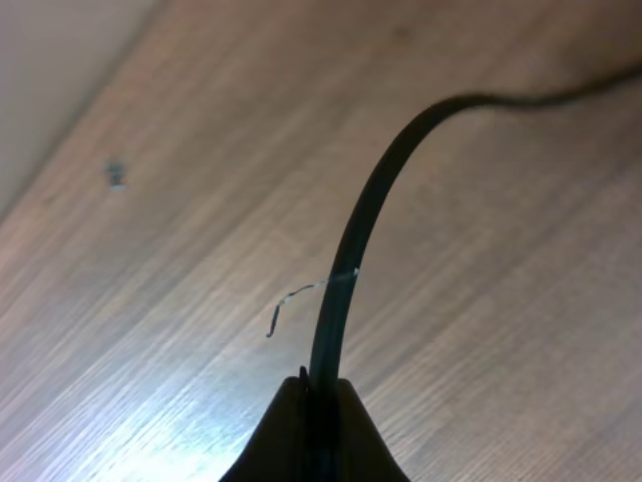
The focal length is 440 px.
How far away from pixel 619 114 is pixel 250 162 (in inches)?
7.47

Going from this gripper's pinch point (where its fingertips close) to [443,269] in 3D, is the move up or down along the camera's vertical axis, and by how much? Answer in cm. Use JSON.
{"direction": "up", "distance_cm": 2.0}

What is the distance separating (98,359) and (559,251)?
27.7 cm

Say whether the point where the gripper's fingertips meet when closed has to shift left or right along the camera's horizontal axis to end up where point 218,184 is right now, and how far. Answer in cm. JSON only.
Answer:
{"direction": "left", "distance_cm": 6.0}

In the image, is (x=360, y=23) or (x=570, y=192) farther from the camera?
(x=360, y=23)

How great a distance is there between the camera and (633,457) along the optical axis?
0.202 metres

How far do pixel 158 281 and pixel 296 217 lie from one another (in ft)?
0.316

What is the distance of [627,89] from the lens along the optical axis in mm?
205

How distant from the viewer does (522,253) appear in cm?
21.5

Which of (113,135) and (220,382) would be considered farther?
(113,135)

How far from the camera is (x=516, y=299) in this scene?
0.216 meters

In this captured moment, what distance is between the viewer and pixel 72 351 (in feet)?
0.922

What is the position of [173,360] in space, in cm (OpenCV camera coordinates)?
(-9.0, 7.3, 26.3)

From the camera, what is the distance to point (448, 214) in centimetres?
22.4

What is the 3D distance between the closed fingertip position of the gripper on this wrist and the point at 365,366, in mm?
144

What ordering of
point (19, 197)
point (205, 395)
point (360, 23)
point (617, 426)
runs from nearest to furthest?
point (617, 426)
point (360, 23)
point (205, 395)
point (19, 197)

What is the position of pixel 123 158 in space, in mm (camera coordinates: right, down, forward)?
(-125, -52, 273)

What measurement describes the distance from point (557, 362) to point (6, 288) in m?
0.344

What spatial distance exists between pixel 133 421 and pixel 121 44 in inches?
9.20

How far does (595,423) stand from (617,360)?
0.032 metres

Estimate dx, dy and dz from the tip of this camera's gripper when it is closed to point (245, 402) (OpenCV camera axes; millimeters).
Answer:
(-43, 59, 156)

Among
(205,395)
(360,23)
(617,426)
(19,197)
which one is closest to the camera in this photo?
(617,426)

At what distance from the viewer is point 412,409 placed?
0.227 m

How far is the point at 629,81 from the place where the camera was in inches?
8.06

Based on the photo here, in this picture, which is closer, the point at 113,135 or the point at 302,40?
the point at 302,40

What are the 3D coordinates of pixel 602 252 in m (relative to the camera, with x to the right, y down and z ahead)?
(0.135, 0.005, 0.207)

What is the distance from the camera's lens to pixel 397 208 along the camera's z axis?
231 mm
